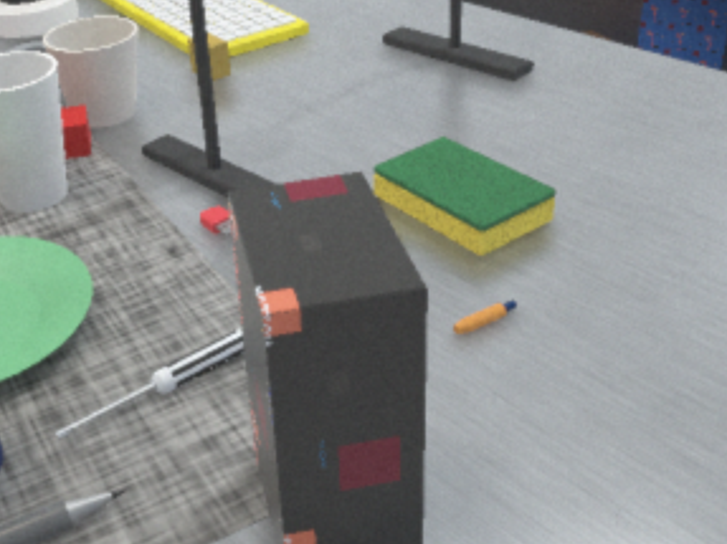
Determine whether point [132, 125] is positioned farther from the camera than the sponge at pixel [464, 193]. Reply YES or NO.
YES.

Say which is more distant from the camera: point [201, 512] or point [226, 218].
Point [226, 218].

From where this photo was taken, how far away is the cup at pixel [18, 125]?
Approx. 0.68 meters.

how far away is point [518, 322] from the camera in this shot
Approx. 0.61 meters.

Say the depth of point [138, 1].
Approx. 1.09 meters.

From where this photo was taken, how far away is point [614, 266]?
Approx. 0.66 meters.

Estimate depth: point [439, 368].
Approx. 0.58 meters.

